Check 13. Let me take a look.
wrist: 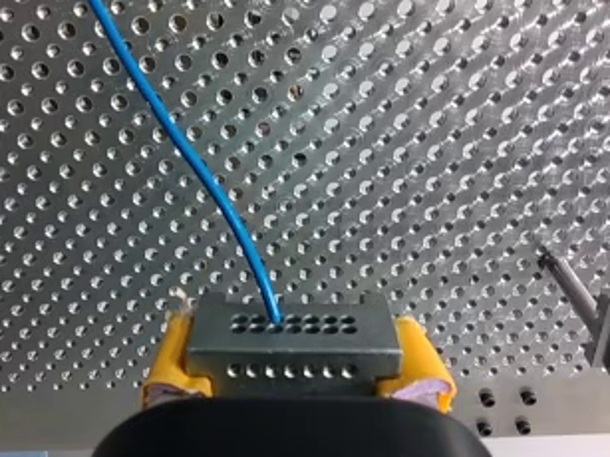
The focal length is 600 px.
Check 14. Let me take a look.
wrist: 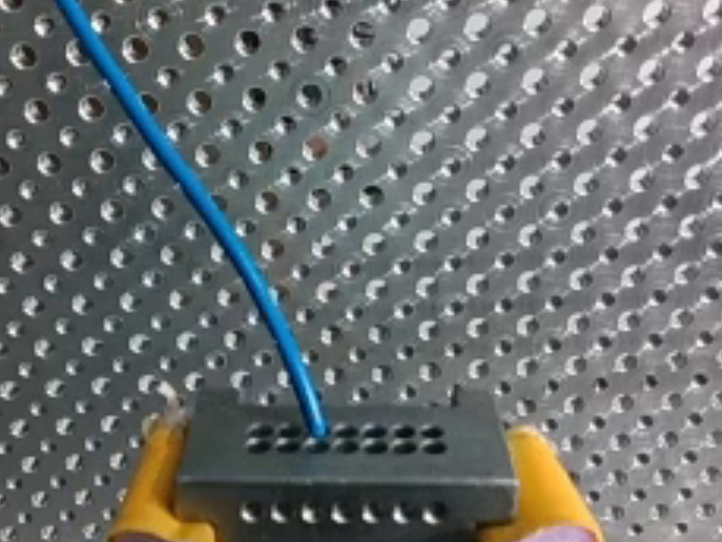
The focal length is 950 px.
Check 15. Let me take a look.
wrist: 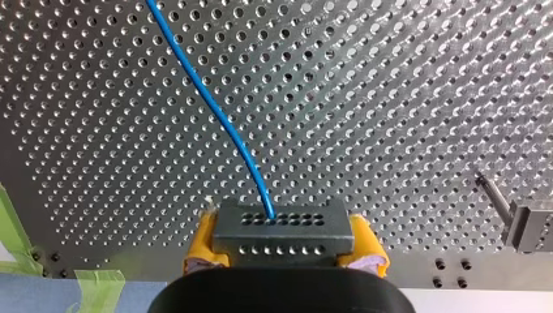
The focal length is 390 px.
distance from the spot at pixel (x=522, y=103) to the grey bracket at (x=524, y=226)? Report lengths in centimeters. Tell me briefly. Straight line: 13.0 centimetres.
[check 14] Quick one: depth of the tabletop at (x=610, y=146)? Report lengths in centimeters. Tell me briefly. That's 35.2 centimetres.
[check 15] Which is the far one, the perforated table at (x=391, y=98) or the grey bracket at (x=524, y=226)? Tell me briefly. The perforated table, it's more distant.
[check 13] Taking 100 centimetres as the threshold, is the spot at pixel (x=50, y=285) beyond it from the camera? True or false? False.
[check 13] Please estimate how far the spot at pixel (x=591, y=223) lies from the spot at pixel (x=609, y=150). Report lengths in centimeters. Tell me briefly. They're about 4.8 centimetres apart.
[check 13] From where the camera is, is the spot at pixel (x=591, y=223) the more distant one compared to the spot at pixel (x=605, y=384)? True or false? False.
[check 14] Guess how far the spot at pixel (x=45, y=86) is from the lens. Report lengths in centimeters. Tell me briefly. About 34.4 centimetres.
